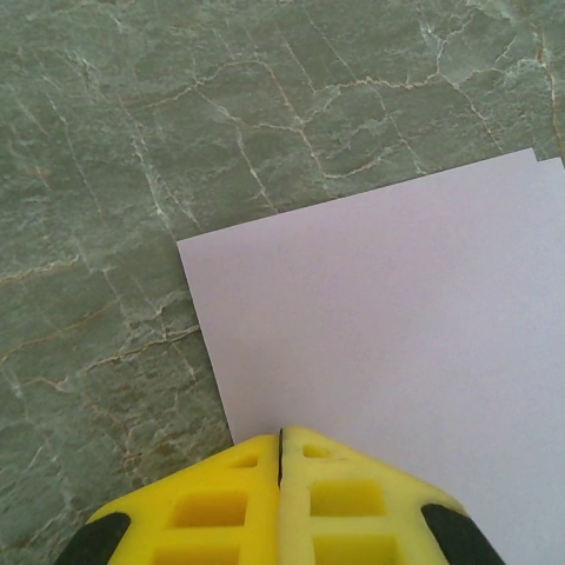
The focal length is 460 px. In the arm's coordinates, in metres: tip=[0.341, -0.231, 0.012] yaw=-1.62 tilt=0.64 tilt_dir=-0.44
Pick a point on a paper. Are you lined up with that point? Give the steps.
Paper: at (420, 320)
Going straight down, the gripper lands at: (286, 453)
Error right in the picture ~ 0.031 m
Error up in the picture ~ 0.028 m
Picture right, in the arm's axes = (cos(yaw), sin(yaw)) = (cos(-1.62), sin(-1.62)) = (-0.049, -0.999)
Picture up, in the arm's axes = (-sin(yaw), cos(yaw)) = (0.999, -0.049)
Move = error right * picture right + error up * picture up = 0.031 * (-0.049, -0.999) + 0.028 * (0.999, -0.049) = (0.026, -0.032) m
Goal = tip + move = (0.341, -0.231) + (0.026, -0.032) = (0.367, -0.263) m
Length of the move = sqrt(0.026**2 + (-0.032)**2) = 0.041 m
Lined up (within 0.02 m)? 0.041 >= 0.02, so no
